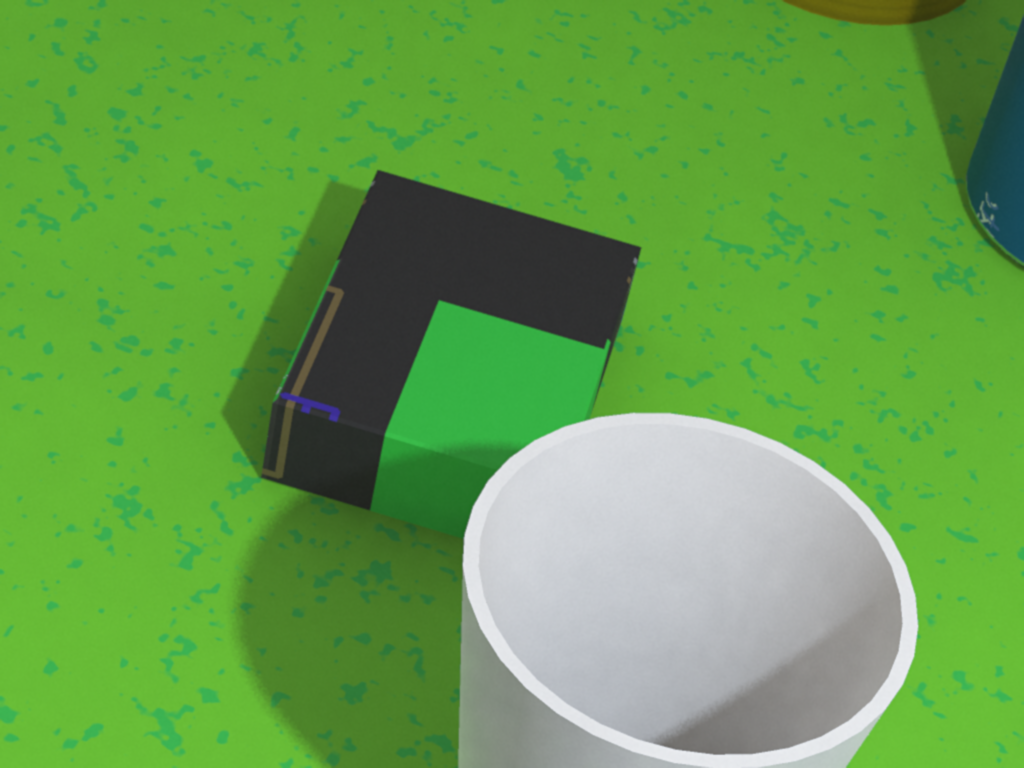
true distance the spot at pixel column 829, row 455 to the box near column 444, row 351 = 106 millimeters
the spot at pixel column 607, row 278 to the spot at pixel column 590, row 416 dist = 35 millimeters
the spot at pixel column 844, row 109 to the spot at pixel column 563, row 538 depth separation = 230 millimeters
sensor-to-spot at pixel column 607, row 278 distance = 714 millimeters
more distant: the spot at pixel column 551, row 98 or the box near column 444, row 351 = the spot at pixel column 551, row 98
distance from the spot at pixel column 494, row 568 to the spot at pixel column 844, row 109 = 291 millimeters
